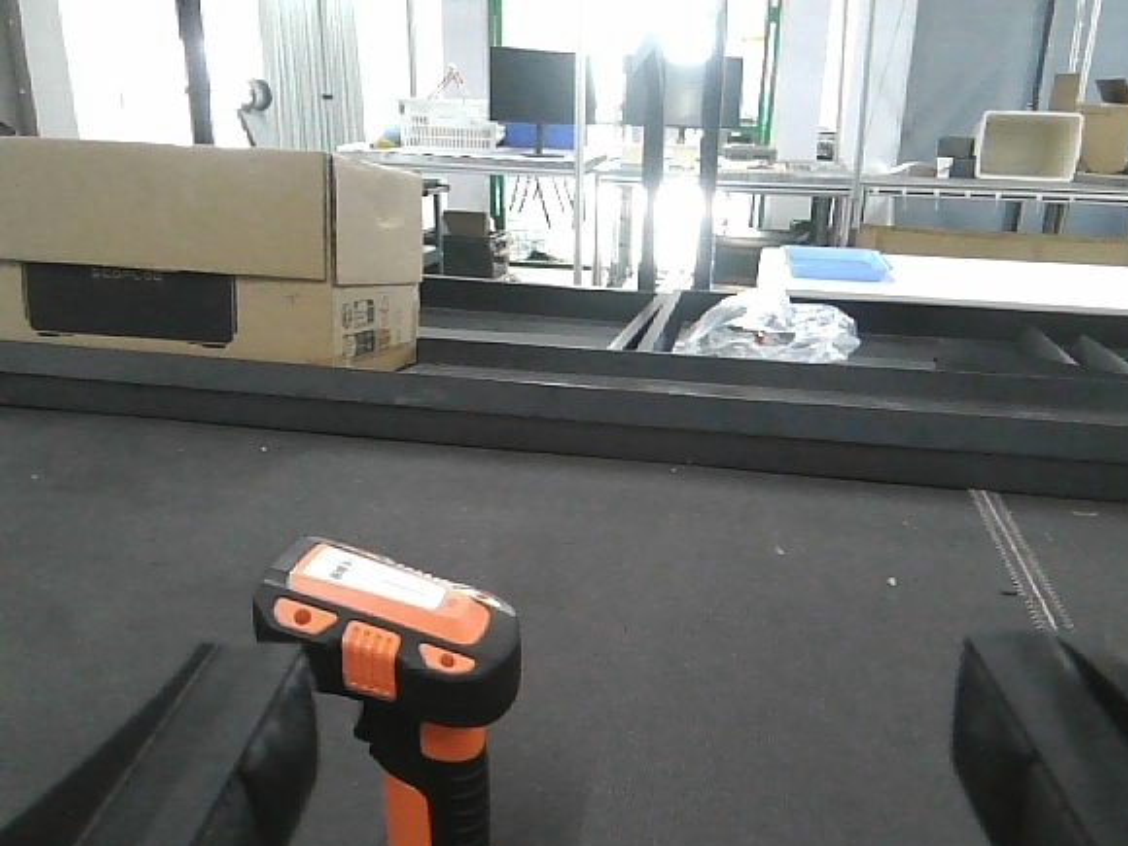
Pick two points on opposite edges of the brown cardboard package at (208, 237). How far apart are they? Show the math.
Physical size ≈ 21.5 cm
Opposite edges: (202, 353), (214, 151)
Size in pixels = √((214 − 202)² + (353 − 151)²) = 202 px
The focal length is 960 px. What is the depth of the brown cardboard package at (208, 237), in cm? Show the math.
Distance from the camera = focal length × physical size ÷ size in pixels = 960 × 21.5 ÷ 202 = 102.2 cm
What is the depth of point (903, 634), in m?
0.689
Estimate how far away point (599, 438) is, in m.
0.999
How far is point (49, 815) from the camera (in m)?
0.082
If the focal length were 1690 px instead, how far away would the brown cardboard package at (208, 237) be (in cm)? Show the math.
Distance from the camera = focal length × physical size ÷ size in pixels = 1690 × 21.5 ÷ 202 = 179.9 cm
